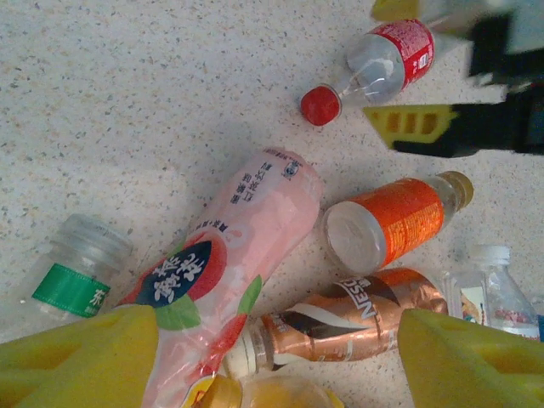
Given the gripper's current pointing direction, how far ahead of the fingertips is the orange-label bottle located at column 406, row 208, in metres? 0.153 m along the approach axis.
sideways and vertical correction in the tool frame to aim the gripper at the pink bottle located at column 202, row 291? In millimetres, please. It's 39 mm left and 47 mm down in the gripper's frame.
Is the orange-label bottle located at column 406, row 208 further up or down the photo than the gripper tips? The orange-label bottle located at column 406, row 208 is further up in the photo.
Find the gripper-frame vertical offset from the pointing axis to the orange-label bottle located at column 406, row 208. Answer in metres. Go 0.043 m down.
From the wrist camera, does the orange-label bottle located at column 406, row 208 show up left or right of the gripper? Right!
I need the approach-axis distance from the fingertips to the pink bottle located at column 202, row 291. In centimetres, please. The pink bottle located at column 202, row 291: 6.5 cm.
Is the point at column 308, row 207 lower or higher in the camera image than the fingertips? The point at column 308, row 207 is higher in the camera image.
